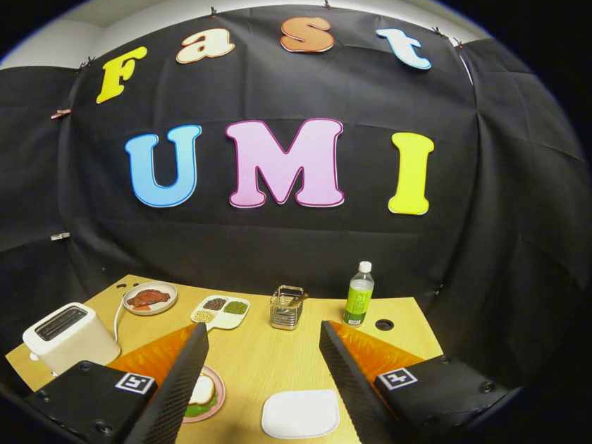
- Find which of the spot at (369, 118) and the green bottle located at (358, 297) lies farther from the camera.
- The spot at (369, 118).
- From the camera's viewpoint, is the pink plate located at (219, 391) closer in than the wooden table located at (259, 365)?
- Yes.
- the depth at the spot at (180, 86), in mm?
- 622 mm.
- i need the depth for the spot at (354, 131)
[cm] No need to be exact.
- 66 cm.
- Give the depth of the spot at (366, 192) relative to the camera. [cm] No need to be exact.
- 71 cm.
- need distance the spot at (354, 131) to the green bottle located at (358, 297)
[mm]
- 550 mm.
